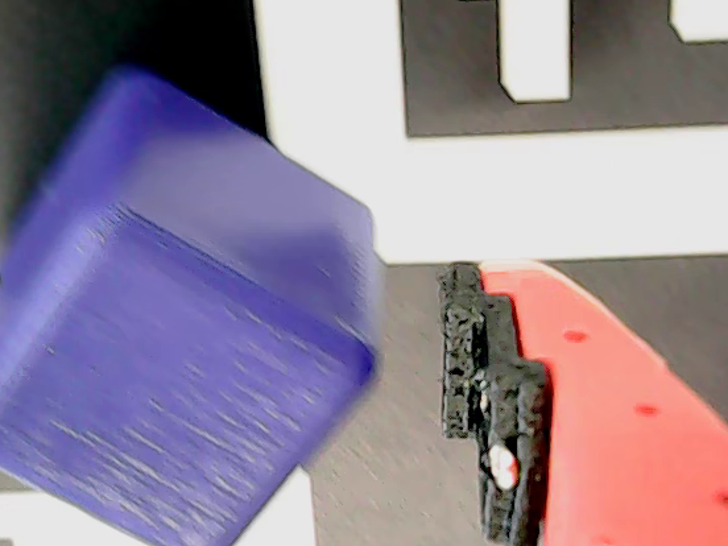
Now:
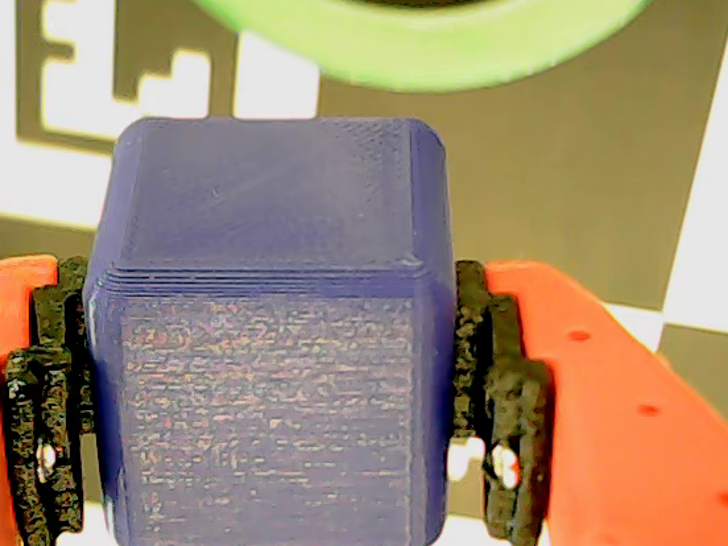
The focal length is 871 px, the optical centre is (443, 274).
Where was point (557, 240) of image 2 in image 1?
out of view
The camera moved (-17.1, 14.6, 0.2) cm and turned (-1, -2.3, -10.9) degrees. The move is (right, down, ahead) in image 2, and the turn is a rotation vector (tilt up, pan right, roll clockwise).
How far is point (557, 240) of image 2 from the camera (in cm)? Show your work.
Match in image 1: out of view, so can't triangulate
Depth by eye ≈ 15.6 cm
